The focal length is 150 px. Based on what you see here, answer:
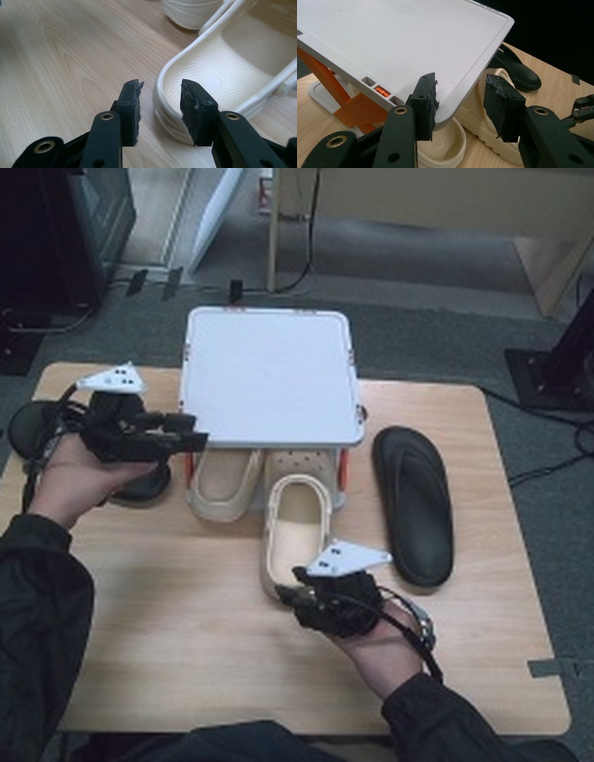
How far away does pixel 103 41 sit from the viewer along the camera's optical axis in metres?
0.240

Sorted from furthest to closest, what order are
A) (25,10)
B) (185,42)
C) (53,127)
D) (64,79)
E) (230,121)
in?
(25,10) → (185,42) → (64,79) → (53,127) → (230,121)

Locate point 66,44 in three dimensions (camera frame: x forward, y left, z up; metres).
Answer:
(0.241, 0.130, 0.063)

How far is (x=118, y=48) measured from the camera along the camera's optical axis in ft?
0.753

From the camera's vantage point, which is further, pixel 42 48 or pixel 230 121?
pixel 42 48

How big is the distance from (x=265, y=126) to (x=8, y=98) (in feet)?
0.999

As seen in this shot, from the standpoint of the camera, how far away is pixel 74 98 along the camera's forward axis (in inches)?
7.42

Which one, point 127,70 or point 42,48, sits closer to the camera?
point 127,70

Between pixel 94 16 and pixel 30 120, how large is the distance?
197mm

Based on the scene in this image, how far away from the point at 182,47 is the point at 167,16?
3.03 inches

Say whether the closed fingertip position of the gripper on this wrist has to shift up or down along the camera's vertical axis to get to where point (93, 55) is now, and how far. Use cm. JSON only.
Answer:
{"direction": "up", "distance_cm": 4.8}

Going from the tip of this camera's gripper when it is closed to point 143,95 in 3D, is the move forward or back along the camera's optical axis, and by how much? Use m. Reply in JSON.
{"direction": "forward", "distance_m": 0.072}

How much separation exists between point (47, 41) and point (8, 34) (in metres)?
0.081

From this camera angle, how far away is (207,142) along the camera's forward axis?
74 mm

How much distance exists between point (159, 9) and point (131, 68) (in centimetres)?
14.0

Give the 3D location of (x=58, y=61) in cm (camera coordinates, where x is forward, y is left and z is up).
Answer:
(22.3, 13.2, 3.3)

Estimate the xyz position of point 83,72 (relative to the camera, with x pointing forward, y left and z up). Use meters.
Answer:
(0.209, 0.089, 0.016)

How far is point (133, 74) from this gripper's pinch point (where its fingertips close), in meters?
0.096

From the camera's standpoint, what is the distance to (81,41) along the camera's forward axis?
0.798 ft

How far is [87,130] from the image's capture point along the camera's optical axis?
16.6 centimetres

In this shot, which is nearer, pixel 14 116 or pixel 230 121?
pixel 230 121

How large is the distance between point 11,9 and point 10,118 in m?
0.251

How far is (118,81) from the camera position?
0.198 metres

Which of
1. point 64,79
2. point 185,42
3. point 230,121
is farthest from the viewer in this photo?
point 185,42

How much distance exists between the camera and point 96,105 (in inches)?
7.14

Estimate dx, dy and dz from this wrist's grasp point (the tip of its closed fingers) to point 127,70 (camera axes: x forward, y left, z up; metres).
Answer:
(0.094, 0.036, 0.025)

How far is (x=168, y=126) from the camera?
0.503 ft
